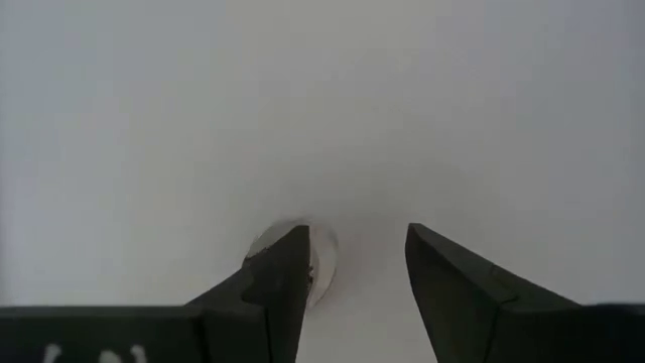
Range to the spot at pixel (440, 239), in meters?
0.092 m.
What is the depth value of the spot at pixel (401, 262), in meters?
0.137 m.
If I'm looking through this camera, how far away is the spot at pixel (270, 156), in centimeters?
14.4 cm.
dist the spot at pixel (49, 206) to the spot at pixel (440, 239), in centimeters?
17.4 cm.
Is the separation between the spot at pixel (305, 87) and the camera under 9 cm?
No.
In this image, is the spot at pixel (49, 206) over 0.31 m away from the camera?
No.
